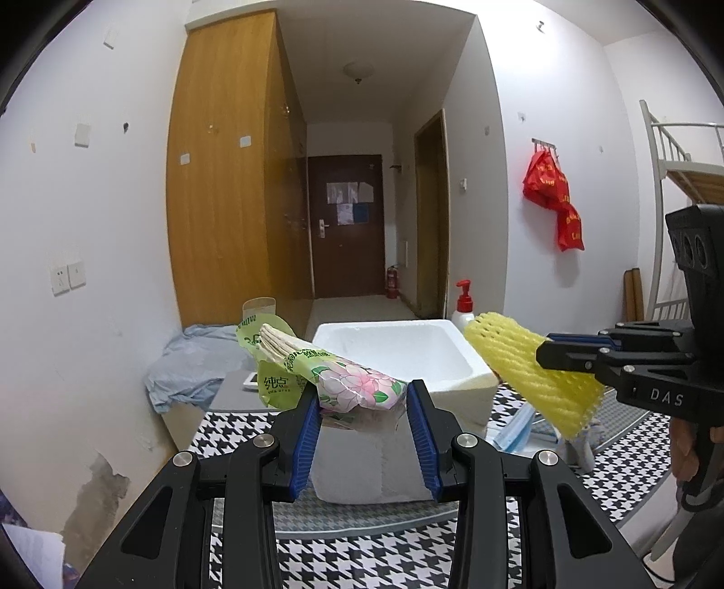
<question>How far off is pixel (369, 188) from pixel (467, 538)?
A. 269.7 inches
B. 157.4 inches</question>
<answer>B</answer>
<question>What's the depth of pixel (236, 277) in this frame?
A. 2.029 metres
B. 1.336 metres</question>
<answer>B</answer>
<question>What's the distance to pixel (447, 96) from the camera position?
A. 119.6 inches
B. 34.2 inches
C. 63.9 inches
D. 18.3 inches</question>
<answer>C</answer>
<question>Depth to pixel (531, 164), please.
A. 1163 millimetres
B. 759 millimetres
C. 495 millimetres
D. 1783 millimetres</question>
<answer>A</answer>
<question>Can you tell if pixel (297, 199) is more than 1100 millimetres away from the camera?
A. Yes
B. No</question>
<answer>A</answer>
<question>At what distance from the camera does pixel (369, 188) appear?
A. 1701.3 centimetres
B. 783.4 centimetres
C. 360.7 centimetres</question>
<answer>C</answer>
